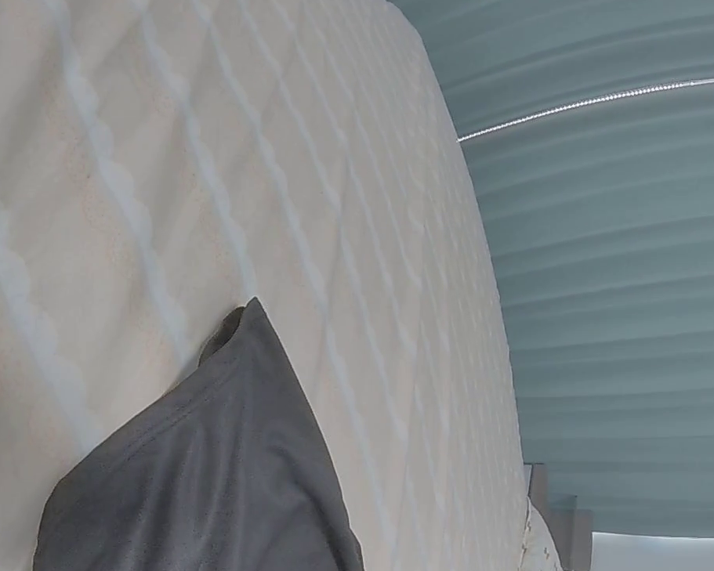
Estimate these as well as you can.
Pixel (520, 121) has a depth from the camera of 1.349 m.
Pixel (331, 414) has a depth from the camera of 0.332 m.
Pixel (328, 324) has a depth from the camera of 0.356 m.
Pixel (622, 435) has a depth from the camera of 1.478 m.
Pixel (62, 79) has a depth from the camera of 0.185 m.
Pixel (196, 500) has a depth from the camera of 0.183 m.
